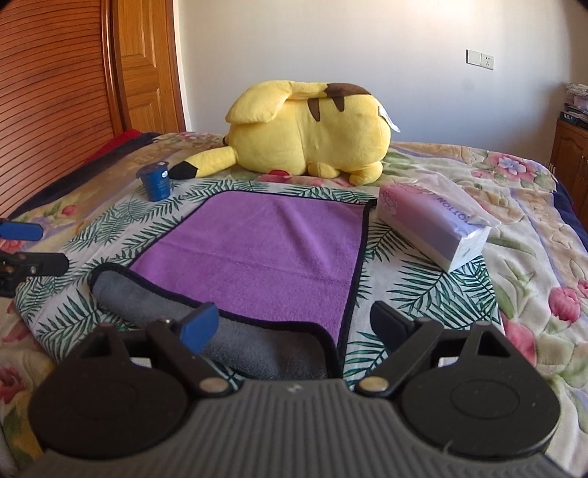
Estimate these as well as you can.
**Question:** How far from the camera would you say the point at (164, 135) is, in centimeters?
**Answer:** 91.2 cm

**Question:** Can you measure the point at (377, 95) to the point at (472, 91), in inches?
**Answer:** 22.2 in

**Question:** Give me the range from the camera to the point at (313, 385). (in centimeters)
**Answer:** 5.6 cm

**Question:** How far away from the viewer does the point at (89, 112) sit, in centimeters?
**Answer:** 64.6 cm

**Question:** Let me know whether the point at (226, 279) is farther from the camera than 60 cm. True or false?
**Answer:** false

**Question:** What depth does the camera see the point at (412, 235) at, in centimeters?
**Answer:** 34.4 cm

